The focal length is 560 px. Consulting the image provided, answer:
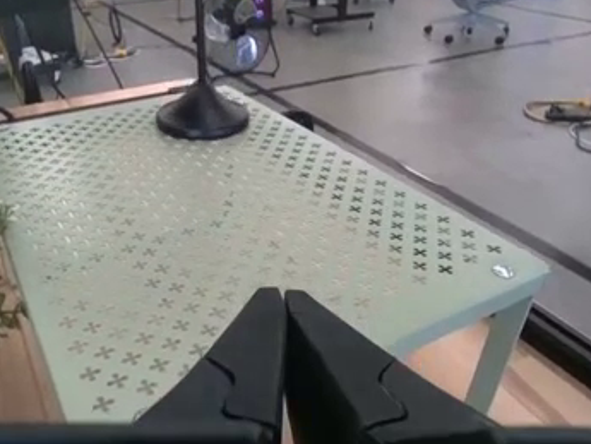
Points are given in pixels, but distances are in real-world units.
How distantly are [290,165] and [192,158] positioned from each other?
0.062m

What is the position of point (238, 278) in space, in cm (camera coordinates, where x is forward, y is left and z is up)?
(24.8, 2.6, -2.5)

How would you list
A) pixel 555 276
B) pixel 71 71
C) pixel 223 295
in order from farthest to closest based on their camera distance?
1. pixel 71 71
2. pixel 555 276
3. pixel 223 295

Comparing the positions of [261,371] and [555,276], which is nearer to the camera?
[261,371]

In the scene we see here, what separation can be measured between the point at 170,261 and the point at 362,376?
197 millimetres

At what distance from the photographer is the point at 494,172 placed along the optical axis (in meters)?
2.559

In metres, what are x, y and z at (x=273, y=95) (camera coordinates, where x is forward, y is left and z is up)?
(3.366, 0.144, 0.767)

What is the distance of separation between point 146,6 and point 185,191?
5.263 metres

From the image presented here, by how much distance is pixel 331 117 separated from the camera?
10.132ft

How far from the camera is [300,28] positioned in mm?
4744

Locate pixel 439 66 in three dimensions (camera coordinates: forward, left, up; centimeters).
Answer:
(387.0, -95.5, 105.3)

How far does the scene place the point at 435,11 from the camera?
5.086 meters

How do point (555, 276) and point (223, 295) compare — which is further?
point (555, 276)

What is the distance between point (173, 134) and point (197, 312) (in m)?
0.186

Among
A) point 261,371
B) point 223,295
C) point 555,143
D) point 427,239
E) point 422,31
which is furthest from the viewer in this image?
point 422,31

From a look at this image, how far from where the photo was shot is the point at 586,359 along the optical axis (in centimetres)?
39.1

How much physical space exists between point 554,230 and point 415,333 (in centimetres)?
213.5

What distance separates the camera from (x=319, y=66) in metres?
3.850

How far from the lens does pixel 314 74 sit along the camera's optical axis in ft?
12.169

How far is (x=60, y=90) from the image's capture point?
10.936 feet

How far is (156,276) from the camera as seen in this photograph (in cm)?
24.5

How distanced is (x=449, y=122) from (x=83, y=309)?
300.0 cm
